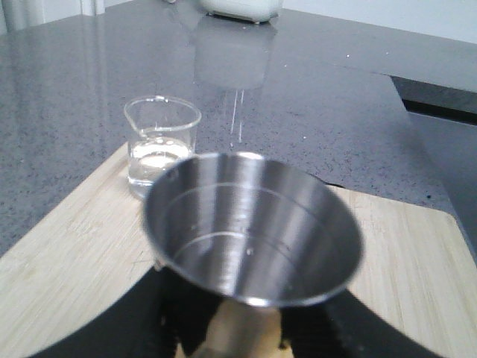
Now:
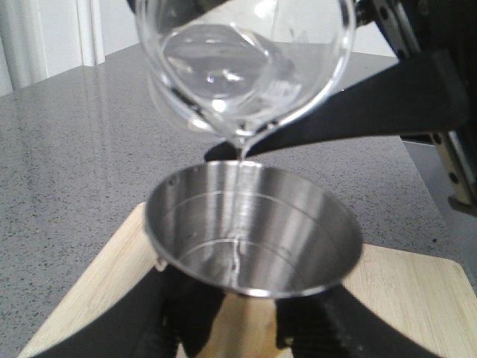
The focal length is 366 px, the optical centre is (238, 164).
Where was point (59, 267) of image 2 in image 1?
[42, 194]
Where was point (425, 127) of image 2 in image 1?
moved
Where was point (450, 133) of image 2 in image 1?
moved
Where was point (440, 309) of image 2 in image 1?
[429, 255]
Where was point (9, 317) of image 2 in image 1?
out of view
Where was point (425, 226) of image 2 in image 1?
[421, 182]
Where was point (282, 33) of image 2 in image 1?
out of view
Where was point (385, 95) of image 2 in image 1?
moved
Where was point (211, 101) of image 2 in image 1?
moved
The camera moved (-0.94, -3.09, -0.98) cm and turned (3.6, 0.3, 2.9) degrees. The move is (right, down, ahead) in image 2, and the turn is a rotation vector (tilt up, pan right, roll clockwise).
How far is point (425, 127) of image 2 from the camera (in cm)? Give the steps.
In image 1: it moved, so can't triangulate
Depth by eye: about 9.4 cm
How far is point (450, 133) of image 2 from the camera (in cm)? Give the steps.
In image 1: it moved, so can't triangulate
Depth by eye: about 9.9 cm
